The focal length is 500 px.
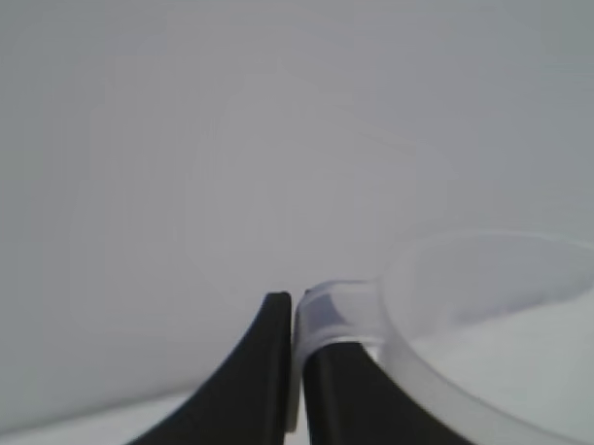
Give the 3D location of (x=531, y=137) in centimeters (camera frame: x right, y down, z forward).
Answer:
(17.2, -6.3, 36.9)

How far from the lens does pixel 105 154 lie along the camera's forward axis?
0.316 m

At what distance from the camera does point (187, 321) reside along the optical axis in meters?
0.377

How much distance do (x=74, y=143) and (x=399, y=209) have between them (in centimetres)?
22.6

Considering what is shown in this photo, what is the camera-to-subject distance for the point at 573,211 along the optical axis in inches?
15.84

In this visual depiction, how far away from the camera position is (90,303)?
357 millimetres

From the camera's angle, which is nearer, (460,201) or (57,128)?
(57,128)

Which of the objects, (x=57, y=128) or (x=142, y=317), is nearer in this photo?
(x=57, y=128)

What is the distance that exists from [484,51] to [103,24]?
0.241 m

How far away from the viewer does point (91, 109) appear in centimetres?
30.3

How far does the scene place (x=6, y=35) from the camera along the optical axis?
0.277 m

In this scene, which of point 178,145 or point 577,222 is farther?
point 577,222

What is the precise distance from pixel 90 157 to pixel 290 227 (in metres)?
0.140

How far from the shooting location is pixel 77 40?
0.933ft

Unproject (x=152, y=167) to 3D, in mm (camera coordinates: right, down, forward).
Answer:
(-94, -36, 326)

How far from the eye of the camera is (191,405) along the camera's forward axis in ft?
0.244

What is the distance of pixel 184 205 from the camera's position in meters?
0.341

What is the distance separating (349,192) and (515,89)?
0.136 metres

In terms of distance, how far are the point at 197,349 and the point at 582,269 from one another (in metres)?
0.316

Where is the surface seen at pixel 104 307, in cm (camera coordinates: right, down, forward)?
(-13.7, 6.0, 35.9)

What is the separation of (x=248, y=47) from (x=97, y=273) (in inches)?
7.25
